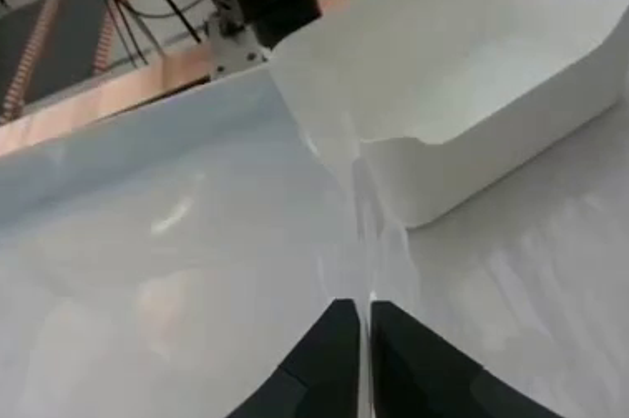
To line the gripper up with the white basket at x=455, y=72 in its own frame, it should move 9.3 centimetres right and 2.9 centimetres up.
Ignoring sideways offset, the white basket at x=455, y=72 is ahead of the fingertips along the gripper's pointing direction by 31.9 centimetres.
